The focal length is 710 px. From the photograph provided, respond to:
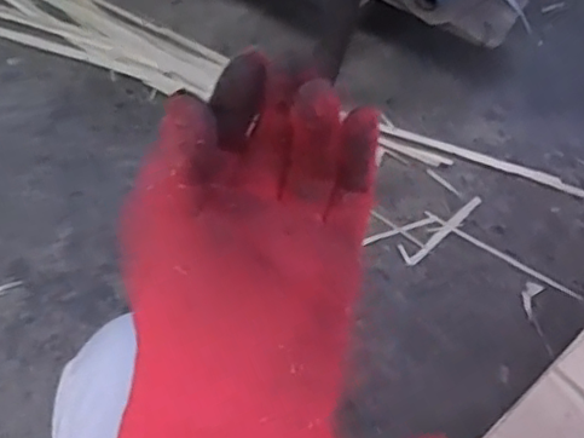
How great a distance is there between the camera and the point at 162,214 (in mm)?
227

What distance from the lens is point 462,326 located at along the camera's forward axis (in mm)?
1016

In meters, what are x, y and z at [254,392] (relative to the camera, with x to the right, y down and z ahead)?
(-0.011, 0.051, 0.209)

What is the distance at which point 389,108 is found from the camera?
50.88 inches

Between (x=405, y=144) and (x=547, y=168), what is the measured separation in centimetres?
23.4

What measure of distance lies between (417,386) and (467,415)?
0.074 m

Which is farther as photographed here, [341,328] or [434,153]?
[434,153]

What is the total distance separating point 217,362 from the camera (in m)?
0.210

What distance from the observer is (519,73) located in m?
1.363

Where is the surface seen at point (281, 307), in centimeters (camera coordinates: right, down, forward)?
(-0.3, 2.8, 22.3)

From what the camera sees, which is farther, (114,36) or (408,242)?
(114,36)

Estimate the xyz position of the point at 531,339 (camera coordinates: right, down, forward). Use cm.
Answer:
(34.1, 17.1, 101.3)

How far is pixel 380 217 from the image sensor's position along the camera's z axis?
1.124 metres

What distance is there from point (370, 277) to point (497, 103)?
0.470 metres

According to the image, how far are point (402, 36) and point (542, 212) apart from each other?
44.0 centimetres

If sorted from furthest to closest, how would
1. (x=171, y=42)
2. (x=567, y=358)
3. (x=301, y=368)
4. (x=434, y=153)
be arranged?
(x=171, y=42), (x=434, y=153), (x=567, y=358), (x=301, y=368)

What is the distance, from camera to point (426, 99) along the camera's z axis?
1306 mm

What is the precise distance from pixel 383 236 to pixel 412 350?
0.186 metres

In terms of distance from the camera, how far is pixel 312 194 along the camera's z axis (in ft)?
0.943

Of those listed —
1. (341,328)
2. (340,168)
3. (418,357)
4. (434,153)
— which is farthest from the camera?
(434,153)

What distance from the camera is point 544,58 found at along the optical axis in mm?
1405

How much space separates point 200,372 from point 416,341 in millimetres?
837

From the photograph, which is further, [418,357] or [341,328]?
[418,357]
